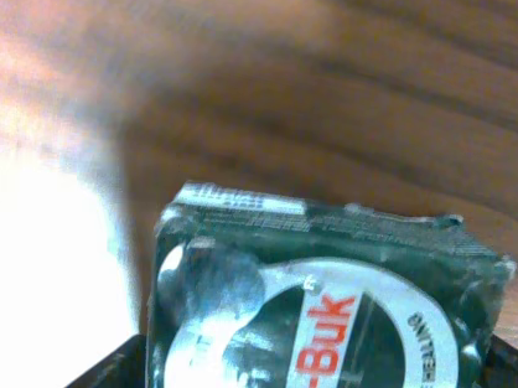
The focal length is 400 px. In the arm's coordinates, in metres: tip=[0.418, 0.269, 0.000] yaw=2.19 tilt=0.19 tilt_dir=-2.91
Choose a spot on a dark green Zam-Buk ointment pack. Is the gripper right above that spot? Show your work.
Dark green Zam-Buk ointment pack: at (326, 304)
Spot straight below the gripper: (290, 362)
Gap right in the image ≈ 0.005 m
Gap up in the image ≈ 0.025 m
Image right, in the arm's axes = (cos(yaw), sin(yaw)) = (cos(2.19), sin(2.19)) = (-0.580, 0.814)
Image up, in the arm's axes = (-sin(yaw), cos(yaw)) = (-0.814, -0.580)
Move = gap right × image right + gap up × image up = 0.005 × (-0.580, 0.814) + 0.025 × (-0.814, -0.580) = (-0.023, -0.010) m
New position = tip + move = (0.418, 0.269) + (-0.023, -0.010) = (0.395, 0.259) m
Length of the move = √((-0.023)² + (-0.010)²) = 0.025 m
Lined up (within 0.02 m)? 0.025 ≥ 0.02, so no
